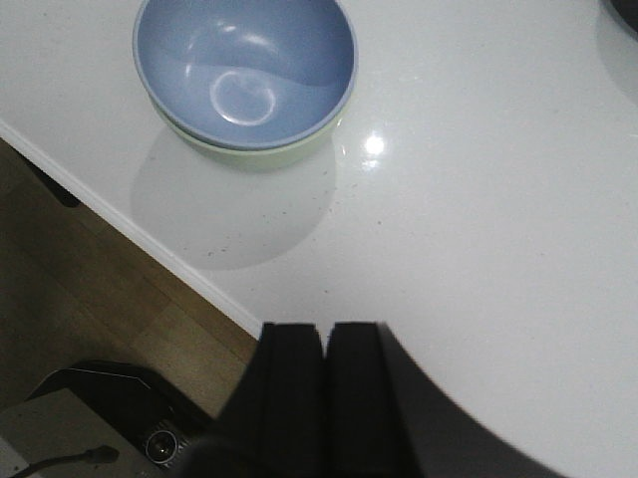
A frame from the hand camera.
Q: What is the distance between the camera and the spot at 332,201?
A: About 342 millimeters
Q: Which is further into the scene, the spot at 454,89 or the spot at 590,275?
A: The spot at 454,89
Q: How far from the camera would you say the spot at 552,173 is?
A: About 357 millimeters
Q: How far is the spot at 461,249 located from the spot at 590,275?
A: About 86 millimeters
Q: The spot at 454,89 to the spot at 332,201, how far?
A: About 138 millimeters
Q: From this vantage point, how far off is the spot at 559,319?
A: About 315 millimeters
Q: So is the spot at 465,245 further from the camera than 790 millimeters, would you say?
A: No
